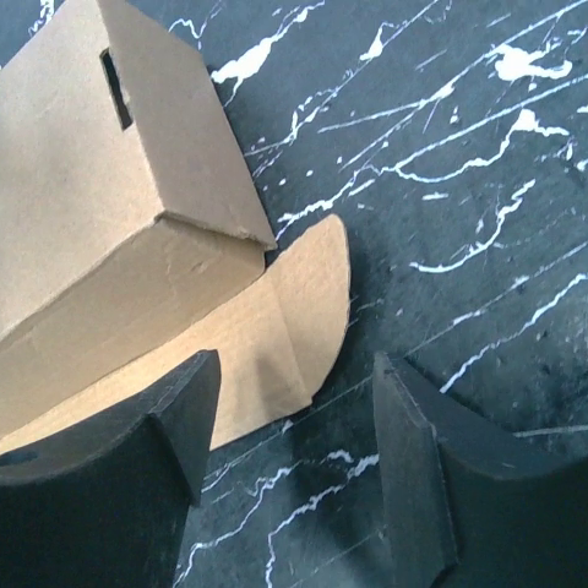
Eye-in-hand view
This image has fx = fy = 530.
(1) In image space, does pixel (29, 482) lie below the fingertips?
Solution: Yes
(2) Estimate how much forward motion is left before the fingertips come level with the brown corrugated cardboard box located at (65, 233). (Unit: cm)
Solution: Around 3.0 cm
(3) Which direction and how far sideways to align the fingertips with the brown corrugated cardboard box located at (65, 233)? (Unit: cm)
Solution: Left: 6.5 cm
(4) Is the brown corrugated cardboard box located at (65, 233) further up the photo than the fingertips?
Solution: Yes
